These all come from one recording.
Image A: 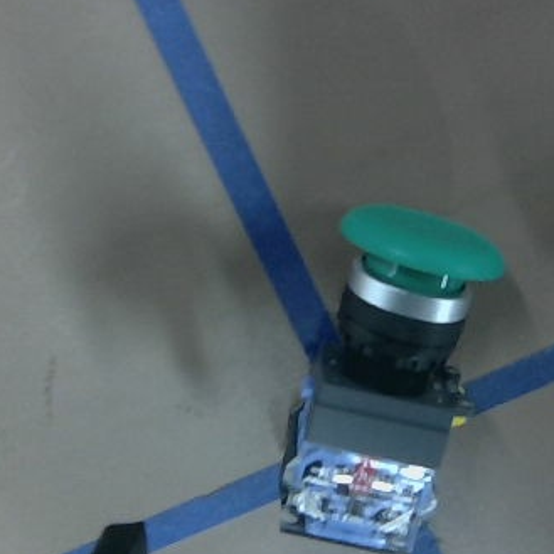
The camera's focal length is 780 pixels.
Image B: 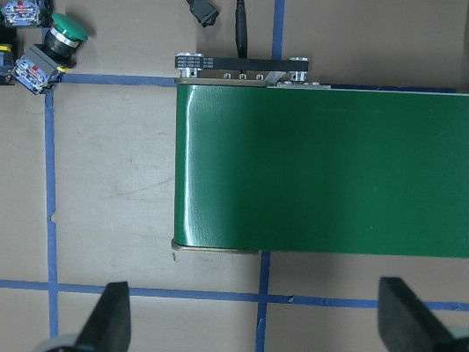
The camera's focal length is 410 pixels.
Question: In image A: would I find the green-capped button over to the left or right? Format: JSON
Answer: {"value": "right"}

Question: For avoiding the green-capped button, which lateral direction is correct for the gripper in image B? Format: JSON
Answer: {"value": "right"}

